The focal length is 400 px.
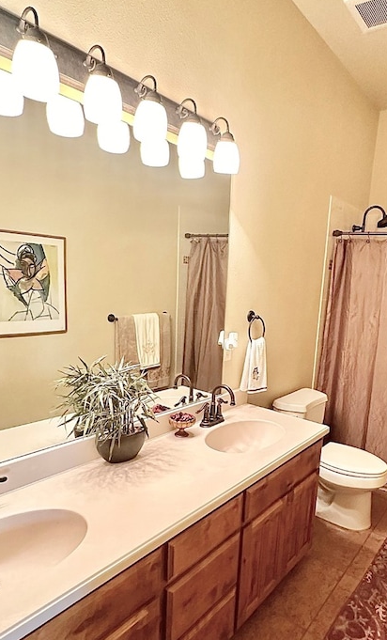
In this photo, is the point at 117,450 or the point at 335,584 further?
the point at 335,584

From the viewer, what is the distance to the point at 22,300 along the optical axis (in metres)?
1.25

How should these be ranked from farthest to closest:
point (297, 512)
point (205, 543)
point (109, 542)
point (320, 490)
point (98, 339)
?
1. point (320, 490)
2. point (297, 512)
3. point (98, 339)
4. point (205, 543)
5. point (109, 542)

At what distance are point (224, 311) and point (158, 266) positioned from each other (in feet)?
1.66

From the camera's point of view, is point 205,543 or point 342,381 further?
point 342,381

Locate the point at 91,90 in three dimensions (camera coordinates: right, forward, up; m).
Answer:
(-0.32, 1.31, 0.70)

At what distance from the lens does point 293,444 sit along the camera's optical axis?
172 cm

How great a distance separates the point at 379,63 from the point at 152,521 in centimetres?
301

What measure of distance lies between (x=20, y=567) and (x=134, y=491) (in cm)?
38

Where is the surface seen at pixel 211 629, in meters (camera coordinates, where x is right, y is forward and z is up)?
(0.06, 1.33, -1.10)

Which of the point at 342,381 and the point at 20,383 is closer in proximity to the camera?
the point at 20,383

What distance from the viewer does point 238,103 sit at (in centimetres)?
201

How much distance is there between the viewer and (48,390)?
1.34m

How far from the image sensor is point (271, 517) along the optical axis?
160 centimetres

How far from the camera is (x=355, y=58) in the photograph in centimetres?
268

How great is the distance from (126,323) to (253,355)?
33.8 inches

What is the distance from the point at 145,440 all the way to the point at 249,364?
83 centimetres

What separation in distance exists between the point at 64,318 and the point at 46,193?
403 mm

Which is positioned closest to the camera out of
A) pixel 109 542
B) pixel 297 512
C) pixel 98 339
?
pixel 109 542

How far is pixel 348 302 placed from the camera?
3.05 meters

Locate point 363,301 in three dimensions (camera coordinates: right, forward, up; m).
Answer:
(1.25, 2.98, 0.12)

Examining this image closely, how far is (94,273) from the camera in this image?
146 cm

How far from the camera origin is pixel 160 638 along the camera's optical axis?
3.65 feet
